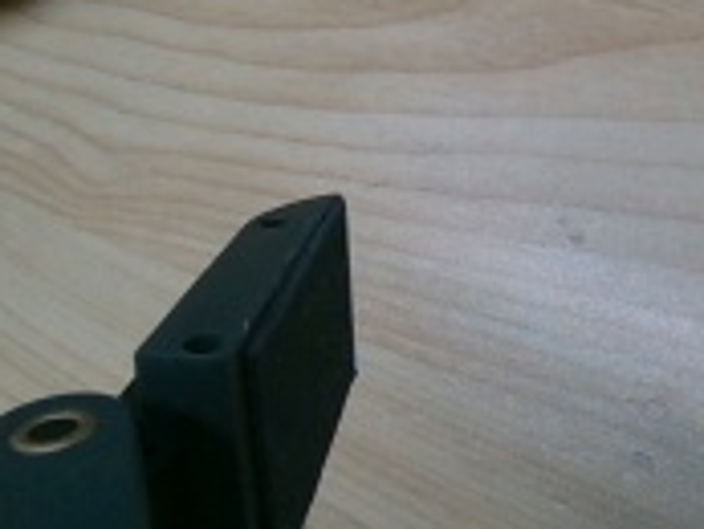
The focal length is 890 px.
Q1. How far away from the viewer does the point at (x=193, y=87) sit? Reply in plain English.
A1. 0.207 metres.

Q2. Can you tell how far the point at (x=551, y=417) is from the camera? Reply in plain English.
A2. The camera is 0.136 metres from the point at (x=551, y=417).

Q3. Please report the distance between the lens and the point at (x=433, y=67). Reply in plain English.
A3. It's roughly 0.183 metres from the lens.

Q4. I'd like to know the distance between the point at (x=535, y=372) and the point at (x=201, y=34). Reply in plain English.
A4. 0.121 metres

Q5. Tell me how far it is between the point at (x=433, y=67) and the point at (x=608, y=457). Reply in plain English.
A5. About 0.091 metres.

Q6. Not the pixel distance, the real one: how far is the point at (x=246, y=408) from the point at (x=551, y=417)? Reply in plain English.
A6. About 0.074 metres.

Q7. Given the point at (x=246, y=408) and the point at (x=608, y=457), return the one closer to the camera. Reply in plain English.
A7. The point at (x=246, y=408) is closer.

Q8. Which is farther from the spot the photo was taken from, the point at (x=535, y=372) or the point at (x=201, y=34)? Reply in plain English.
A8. The point at (x=201, y=34) is further away.

